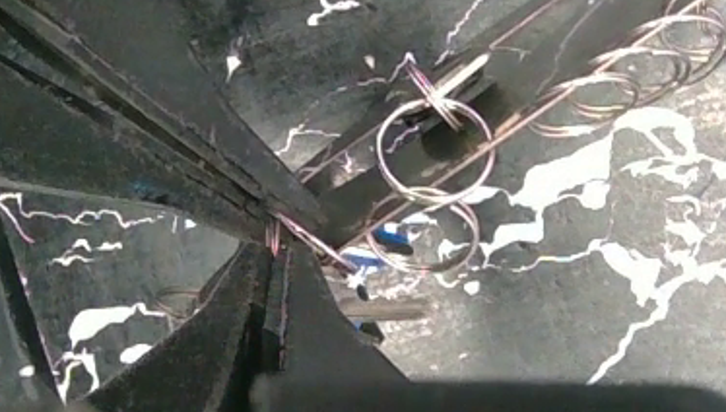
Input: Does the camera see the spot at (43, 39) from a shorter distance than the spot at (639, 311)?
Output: yes
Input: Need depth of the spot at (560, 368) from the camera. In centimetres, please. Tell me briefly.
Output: The spot at (560, 368) sits about 24.6 cm away.
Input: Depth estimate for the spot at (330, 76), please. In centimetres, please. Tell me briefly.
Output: Depth: 24.9 cm.
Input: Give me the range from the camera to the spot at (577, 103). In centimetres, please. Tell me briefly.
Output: 23.5 cm from the camera.
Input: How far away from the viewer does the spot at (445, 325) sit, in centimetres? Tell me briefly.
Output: 25.2 cm, roughly.
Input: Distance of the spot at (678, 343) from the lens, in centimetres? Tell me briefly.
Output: 23.8 cm.
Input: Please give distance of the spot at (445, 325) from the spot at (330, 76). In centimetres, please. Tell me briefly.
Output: I get 8.1 cm.
